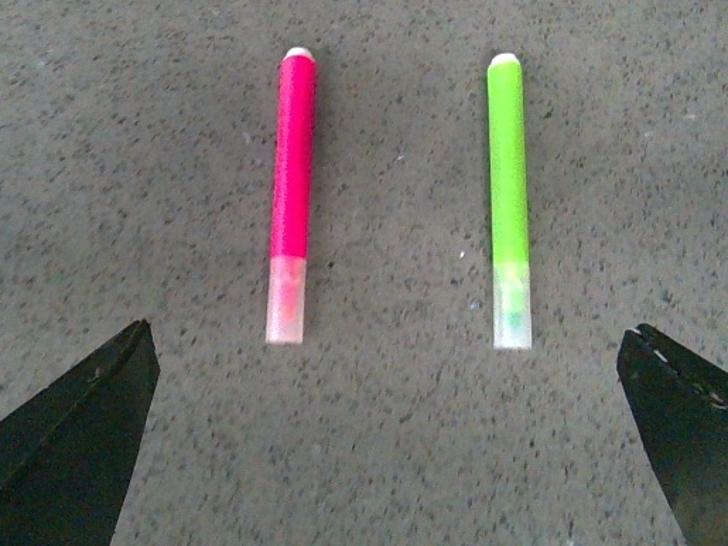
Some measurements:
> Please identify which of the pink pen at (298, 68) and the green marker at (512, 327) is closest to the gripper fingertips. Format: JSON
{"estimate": "green marker"}
